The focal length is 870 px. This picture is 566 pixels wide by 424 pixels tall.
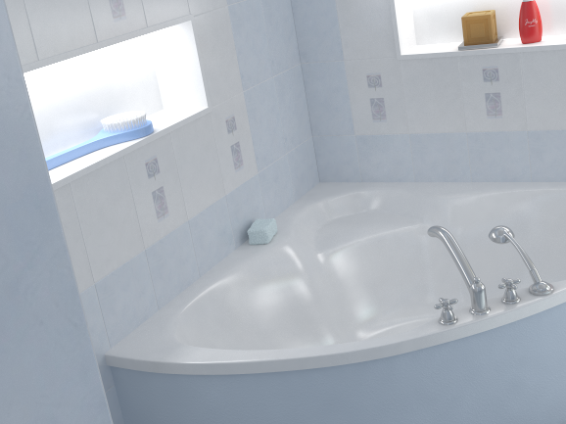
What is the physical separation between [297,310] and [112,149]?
3.11 feet

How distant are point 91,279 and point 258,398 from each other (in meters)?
0.61

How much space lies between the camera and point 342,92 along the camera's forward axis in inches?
147

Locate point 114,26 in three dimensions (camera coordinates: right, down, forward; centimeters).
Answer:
(-52, -57, 270)

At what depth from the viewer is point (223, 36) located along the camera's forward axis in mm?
3239

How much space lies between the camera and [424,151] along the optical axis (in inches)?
144

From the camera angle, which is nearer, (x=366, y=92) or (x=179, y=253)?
(x=179, y=253)

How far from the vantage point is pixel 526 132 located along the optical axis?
11.2ft

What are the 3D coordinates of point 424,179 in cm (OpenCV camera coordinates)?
(61, -14, 371)

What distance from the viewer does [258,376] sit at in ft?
8.26

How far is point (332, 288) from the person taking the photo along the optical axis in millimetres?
3377

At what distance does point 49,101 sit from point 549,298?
5.38 ft

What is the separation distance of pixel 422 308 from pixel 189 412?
119 cm

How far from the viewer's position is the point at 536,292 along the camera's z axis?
2.55m

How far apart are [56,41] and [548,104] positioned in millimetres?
1884

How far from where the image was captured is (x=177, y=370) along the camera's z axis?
258 centimetres

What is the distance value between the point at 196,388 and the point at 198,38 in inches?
48.8

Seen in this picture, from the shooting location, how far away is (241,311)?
312cm

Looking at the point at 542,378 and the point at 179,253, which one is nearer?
the point at 542,378

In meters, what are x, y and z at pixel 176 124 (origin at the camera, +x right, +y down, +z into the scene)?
(-0.36, -0.30, 2.99)

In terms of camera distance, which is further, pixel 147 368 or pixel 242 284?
pixel 242 284

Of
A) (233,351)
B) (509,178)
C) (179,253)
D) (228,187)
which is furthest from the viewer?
(509,178)

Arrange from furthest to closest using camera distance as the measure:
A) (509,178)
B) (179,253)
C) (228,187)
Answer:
(509,178) > (228,187) > (179,253)
